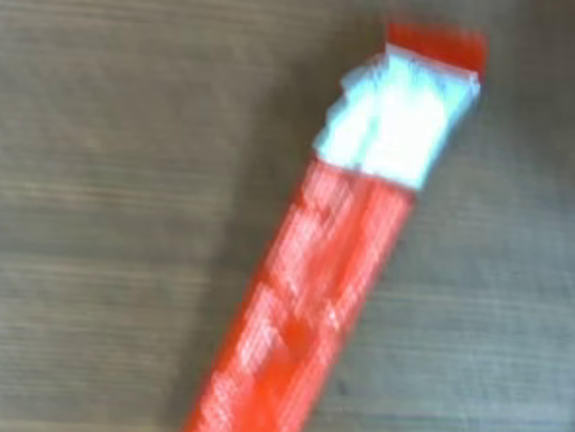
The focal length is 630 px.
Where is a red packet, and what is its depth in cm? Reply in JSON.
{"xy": [411, 92], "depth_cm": 13.1}
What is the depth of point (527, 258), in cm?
16.0
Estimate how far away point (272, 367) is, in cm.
15.2
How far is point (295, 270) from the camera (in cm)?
14.4
